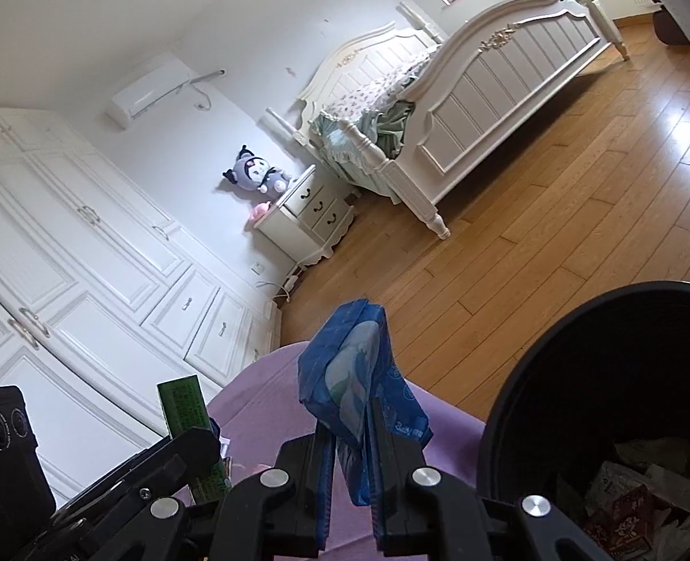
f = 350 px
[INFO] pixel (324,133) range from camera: 3.041 m
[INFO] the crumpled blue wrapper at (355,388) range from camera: 0.099 m
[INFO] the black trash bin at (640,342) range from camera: 0.248 m
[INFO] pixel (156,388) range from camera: 1.063 m
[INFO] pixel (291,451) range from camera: 0.087 m
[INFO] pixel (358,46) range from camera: 2.973 m
